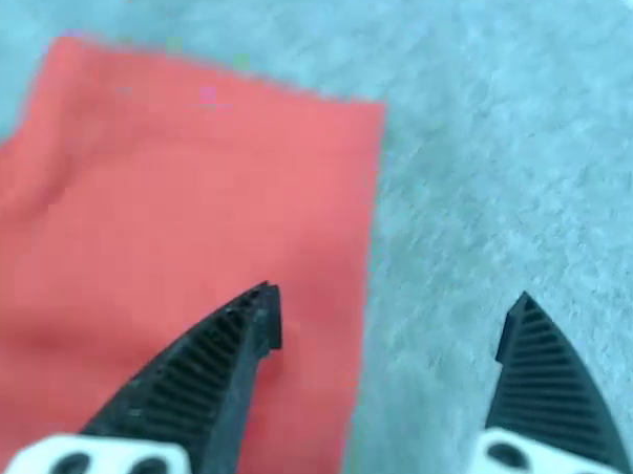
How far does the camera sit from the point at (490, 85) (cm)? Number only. 22.1
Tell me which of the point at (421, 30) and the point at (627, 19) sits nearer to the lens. point at (421, 30)
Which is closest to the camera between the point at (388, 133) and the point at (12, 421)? point at (12, 421)
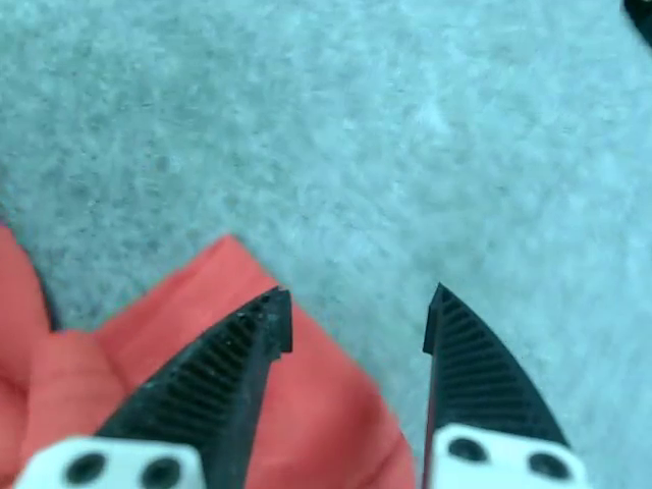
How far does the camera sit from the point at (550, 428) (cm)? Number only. 8.2
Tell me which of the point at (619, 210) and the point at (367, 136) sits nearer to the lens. point at (367, 136)
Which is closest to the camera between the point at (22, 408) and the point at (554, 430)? point at (554, 430)
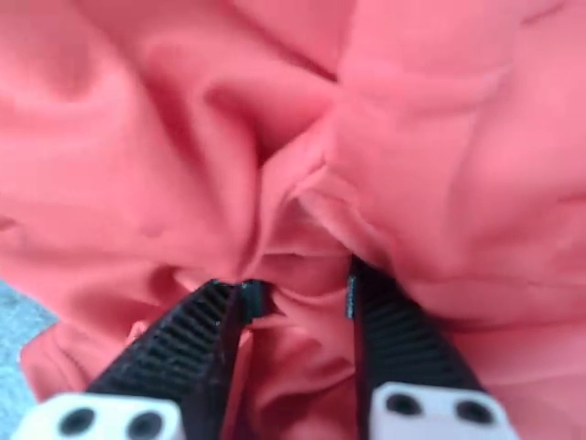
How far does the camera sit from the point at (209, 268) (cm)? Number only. 11.6
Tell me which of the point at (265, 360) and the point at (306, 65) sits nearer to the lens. point at (306, 65)
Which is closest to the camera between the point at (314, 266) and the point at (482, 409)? point at (482, 409)
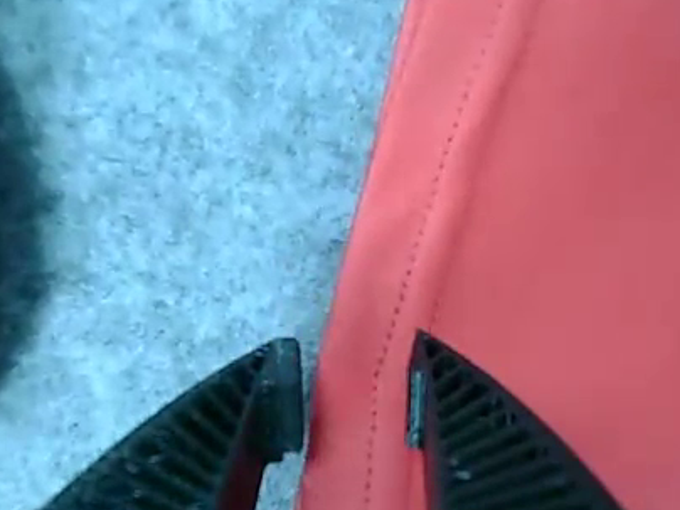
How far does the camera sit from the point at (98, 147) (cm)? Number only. 12.8
